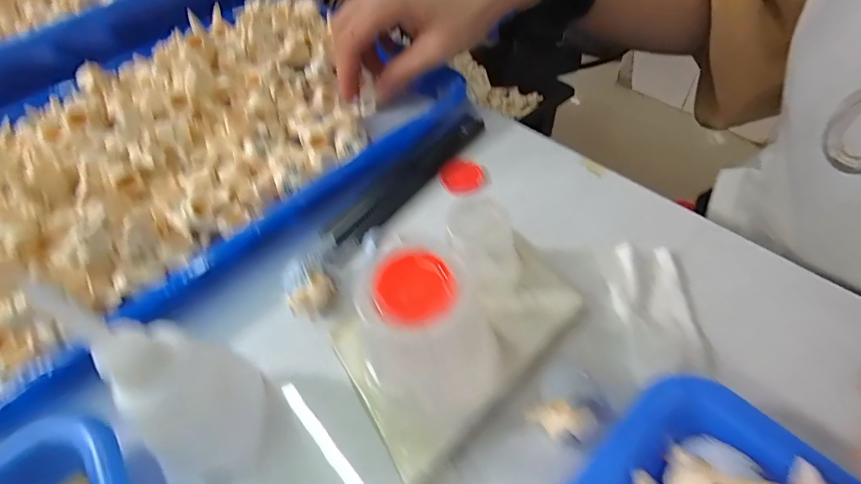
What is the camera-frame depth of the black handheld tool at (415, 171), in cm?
26.9
